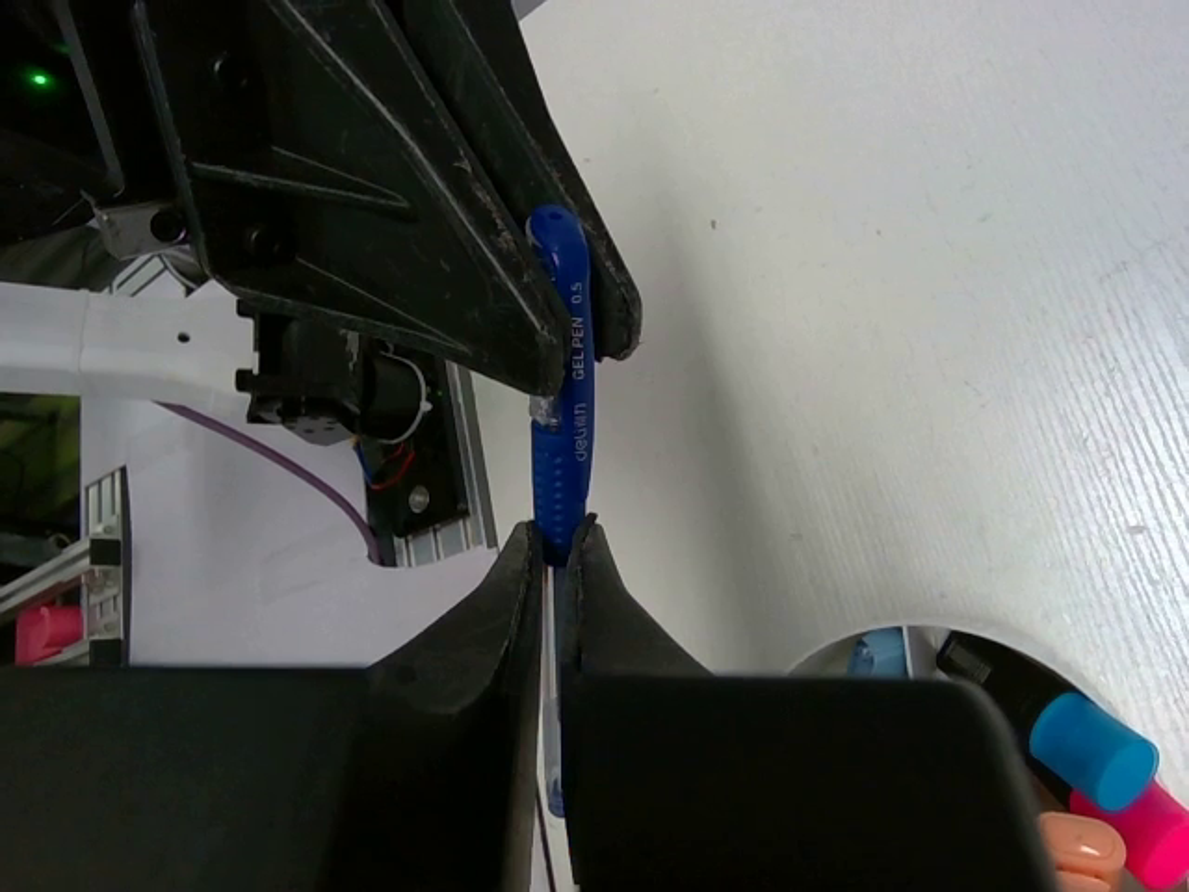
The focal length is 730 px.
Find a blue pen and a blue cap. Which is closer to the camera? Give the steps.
Blue pen: pixel (563, 419), depth: about 12.6 cm
Blue cap: pixel (1080, 742), depth: about 23.3 cm
Depths: 12.6 < 23.3
Closer to the camera: blue pen
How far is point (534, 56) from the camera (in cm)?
56.4
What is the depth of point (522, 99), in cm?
12.1
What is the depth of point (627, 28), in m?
0.52
